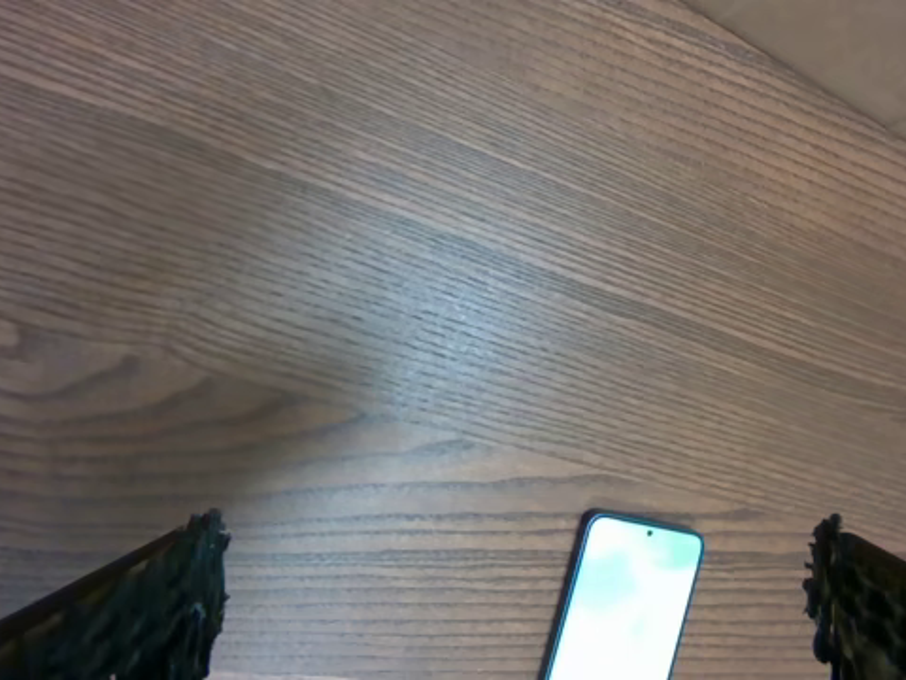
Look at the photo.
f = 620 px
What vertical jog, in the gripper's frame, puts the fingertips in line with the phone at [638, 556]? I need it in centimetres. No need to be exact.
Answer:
down 17cm
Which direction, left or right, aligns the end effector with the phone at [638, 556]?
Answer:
right
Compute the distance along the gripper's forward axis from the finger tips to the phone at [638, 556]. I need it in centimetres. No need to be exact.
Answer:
17cm
